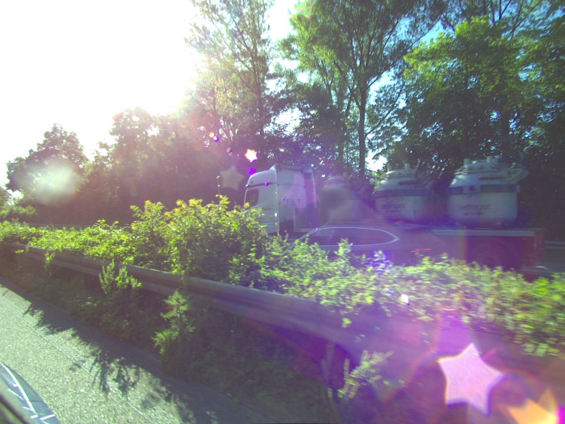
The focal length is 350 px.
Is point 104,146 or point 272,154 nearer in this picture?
point 272,154

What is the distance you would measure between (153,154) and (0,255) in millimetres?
28589

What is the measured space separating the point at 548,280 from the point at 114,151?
1688 inches

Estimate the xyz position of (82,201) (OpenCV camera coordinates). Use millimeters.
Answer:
(-28110, -1417, 50908)

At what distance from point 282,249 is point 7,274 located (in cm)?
829

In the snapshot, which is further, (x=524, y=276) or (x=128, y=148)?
(x=128, y=148)

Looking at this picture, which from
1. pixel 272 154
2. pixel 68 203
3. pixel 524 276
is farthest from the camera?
pixel 68 203

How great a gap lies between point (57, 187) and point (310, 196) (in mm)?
59191

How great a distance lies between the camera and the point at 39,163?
6217cm

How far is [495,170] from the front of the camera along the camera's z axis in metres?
10.4

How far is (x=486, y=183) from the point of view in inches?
400

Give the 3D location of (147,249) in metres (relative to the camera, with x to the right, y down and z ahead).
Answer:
(-2.63, 0.71, 7.01)

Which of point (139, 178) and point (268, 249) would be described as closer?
point (268, 249)

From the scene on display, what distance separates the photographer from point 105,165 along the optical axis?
44558 millimetres

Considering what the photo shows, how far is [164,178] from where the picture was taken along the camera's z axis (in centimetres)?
3717

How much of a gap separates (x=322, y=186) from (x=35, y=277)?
9.75 m

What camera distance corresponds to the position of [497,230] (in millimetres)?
5799

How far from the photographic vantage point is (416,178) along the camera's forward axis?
472 inches

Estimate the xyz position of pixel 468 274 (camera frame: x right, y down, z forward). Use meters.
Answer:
(3.29, 1.08, 6.08)

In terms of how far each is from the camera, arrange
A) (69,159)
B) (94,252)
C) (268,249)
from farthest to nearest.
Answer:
(69,159) → (94,252) → (268,249)

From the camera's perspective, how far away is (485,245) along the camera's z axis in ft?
19.0

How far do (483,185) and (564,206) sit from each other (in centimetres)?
220

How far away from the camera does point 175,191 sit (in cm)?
3617
